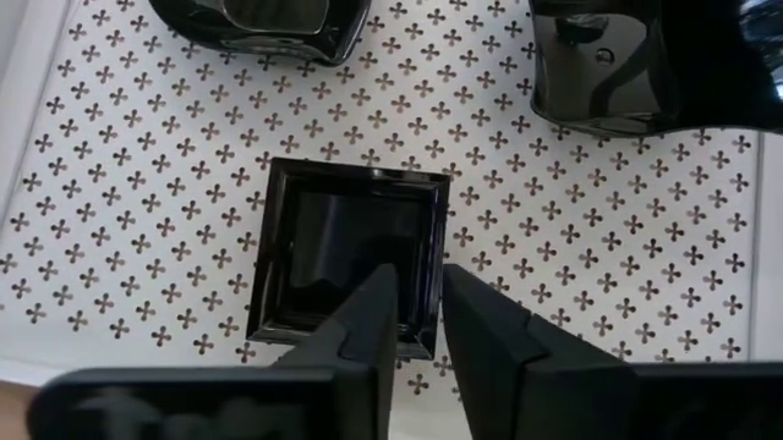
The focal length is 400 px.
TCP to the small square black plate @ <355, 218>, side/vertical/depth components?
23mm to the left, 5mm up, 39mm forward
